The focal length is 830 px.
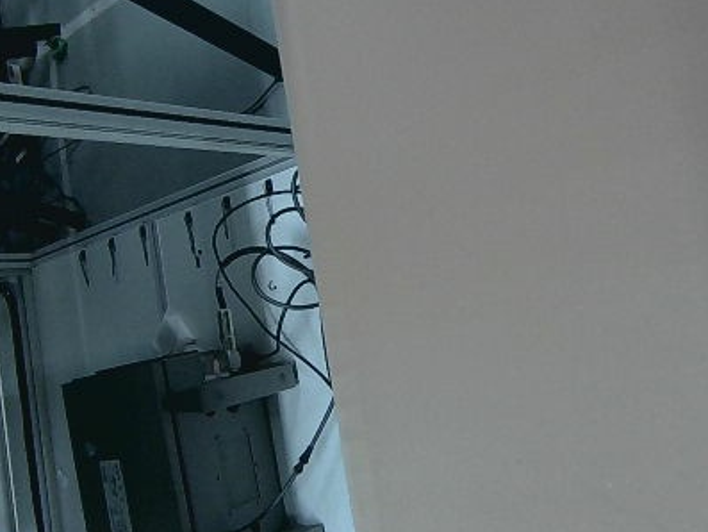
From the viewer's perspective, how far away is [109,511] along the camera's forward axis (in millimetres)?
966

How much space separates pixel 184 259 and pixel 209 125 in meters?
0.225

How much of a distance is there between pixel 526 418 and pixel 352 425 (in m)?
0.110

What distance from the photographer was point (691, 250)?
1.188ft

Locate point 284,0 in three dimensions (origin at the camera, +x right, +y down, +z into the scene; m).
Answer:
(-0.041, -0.155, 0.488)

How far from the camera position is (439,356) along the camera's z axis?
1.452 feet

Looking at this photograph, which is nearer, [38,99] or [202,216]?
[38,99]

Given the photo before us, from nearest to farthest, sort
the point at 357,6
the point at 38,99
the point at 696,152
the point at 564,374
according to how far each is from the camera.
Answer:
the point at 696,152, the point at 564,374, the point at 357,6, the point at 38,99

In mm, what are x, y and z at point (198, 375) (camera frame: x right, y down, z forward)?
(-167, 119, 925)

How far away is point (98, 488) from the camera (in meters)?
0.976

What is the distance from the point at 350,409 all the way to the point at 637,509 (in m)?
0.169

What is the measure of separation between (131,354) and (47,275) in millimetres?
210

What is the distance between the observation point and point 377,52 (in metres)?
0.452

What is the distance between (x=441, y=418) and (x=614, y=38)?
0.214 metres

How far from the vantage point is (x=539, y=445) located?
1.355 feet

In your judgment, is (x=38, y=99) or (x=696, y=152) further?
(x=38, y=99)

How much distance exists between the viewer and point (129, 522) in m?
0.942

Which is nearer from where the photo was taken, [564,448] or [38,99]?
[564,448]

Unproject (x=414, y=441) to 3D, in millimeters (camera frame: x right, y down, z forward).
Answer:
(33, 96, 457)

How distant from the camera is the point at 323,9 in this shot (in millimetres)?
471

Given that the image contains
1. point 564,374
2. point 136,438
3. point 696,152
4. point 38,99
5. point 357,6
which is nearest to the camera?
point 696,152

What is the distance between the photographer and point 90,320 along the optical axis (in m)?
1.121

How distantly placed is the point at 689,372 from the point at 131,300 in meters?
0.817
